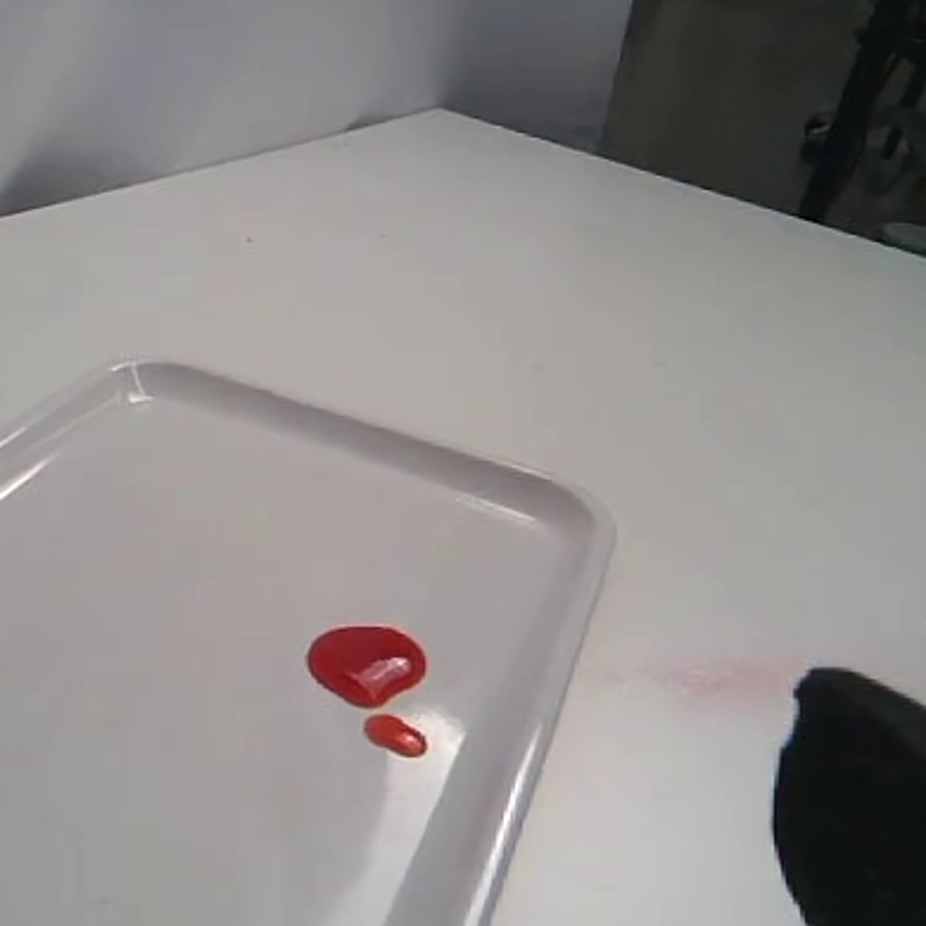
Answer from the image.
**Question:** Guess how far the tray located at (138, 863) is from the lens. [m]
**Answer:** Approx. 0.256 meters.

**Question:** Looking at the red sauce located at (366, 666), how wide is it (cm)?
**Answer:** Approx. 3.4 centimeters.

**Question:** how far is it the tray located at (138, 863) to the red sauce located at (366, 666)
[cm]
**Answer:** Approx. 9.4 centimeters.

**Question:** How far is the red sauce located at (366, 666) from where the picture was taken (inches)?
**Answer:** Approx. 12.8 inches.

